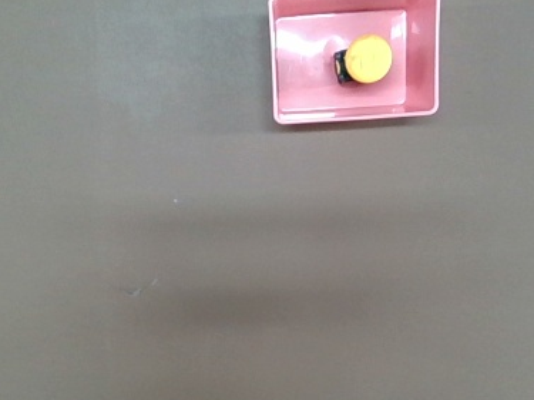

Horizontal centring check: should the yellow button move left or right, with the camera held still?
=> left
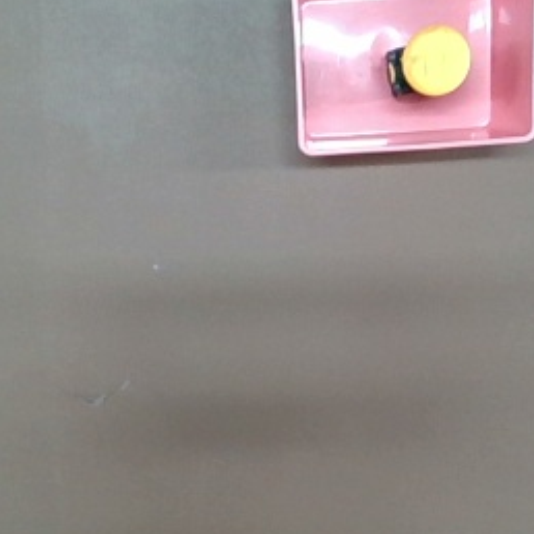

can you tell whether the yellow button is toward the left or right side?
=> right
